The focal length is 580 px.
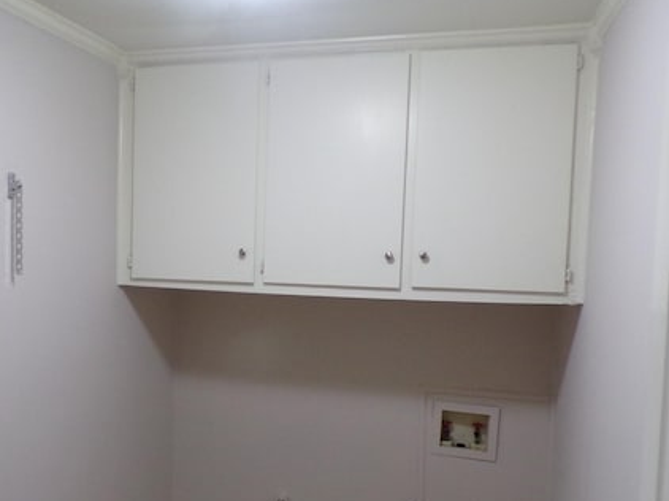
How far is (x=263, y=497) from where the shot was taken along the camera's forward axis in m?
2.70

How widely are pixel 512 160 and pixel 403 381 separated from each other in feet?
3.54

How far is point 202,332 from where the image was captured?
277cm

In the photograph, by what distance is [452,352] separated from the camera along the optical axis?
261 cm

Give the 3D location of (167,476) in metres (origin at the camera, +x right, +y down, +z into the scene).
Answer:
(-0.81, 1.10, 2.70)

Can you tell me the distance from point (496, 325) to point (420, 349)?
333 mm

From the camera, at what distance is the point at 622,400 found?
1508 millimetres

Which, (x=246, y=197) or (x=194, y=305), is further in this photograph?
(x=194, y=305)

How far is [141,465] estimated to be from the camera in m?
2.46

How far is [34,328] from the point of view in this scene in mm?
1766

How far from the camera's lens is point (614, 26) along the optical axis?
185cm

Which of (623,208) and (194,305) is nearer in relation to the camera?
(623,208)

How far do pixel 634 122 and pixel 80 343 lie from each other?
6.00 ft

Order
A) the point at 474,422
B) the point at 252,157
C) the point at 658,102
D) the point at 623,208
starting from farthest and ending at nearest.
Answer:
the point at 474,422 → the point at 252,157 → the point at 623,208 → the point at 658,102

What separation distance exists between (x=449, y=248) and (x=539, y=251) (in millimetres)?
292

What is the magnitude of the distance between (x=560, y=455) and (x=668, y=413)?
1.64m

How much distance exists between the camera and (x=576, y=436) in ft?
6.72

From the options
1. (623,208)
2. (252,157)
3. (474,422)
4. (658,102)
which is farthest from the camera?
(474,422)

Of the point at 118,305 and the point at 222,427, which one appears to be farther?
the point at 222,427

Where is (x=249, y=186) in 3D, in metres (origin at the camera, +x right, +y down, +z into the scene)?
(-0.33, -0.24, 2.22)

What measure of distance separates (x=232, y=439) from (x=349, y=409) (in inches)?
23.4

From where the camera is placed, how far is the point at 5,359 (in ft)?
5.38

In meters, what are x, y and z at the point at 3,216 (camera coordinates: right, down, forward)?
(-0.98, -0.10, 1.64)
